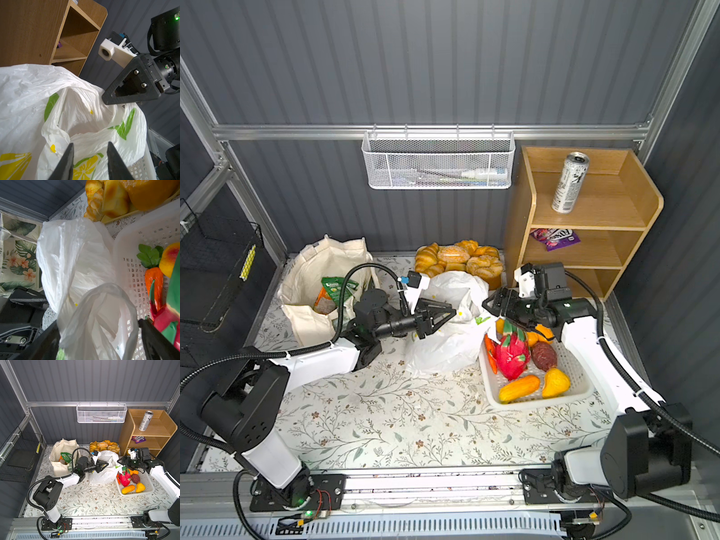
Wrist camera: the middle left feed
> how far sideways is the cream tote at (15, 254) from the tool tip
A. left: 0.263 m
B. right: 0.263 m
A.
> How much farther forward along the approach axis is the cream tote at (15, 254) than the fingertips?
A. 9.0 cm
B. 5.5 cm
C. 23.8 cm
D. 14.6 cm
C.
